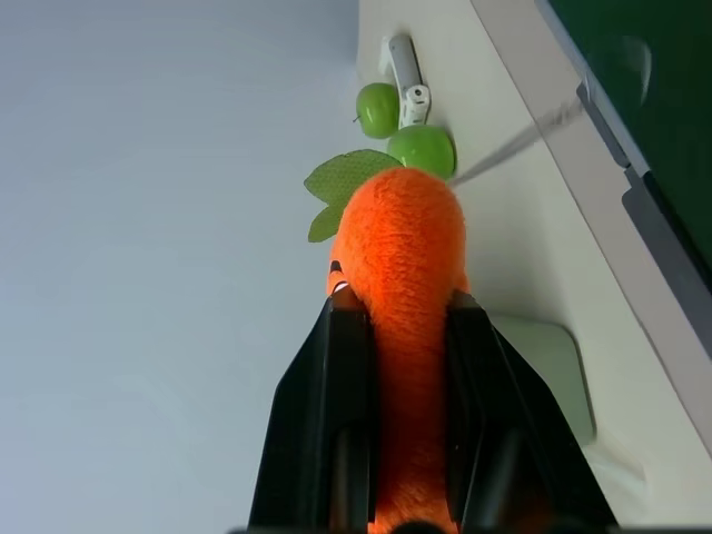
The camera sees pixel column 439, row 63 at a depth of 44 cm.
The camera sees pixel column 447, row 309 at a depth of 8 cm.
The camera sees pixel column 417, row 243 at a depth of 8 cm.
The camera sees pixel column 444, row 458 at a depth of 7 cm.
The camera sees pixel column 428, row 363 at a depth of 7 cm.
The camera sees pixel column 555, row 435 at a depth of 6 cm.
